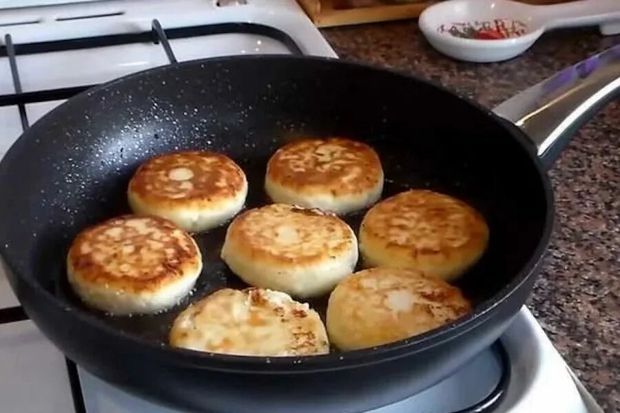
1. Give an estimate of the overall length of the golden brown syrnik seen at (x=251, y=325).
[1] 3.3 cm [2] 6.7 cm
[2]
